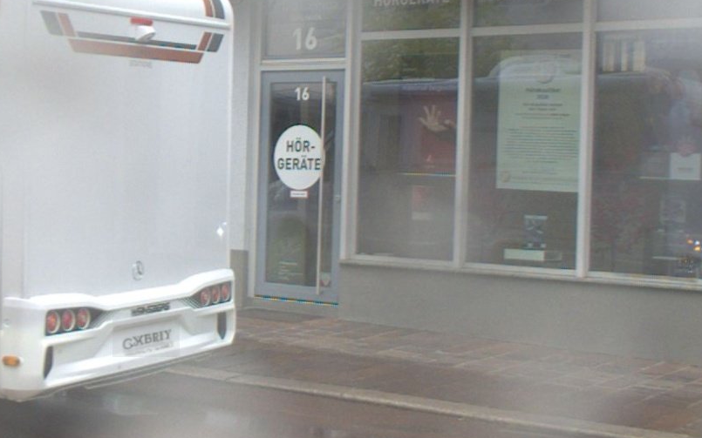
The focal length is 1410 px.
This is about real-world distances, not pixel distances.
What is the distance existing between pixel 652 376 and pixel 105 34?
5.33 meters

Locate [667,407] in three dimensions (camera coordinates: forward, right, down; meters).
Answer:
(9.70, 2.08, 1.19)

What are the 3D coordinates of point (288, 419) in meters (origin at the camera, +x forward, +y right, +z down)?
(8.82, -0.40, 1.19)

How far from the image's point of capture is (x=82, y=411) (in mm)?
7259

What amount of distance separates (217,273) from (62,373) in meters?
1.58

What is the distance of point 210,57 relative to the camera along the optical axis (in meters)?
8.38

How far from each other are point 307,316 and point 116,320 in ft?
20.8

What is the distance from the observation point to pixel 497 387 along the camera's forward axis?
10221mm

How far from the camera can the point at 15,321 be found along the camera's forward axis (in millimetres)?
7339

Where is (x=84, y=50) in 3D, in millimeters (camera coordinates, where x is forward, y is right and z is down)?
(7213, -1388, -833)

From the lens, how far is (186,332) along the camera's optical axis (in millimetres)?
8107

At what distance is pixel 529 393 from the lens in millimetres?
10092

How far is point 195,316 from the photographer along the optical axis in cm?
816

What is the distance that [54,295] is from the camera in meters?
7.26

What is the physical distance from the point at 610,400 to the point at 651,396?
32 centimetres

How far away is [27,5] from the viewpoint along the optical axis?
23.4 ft
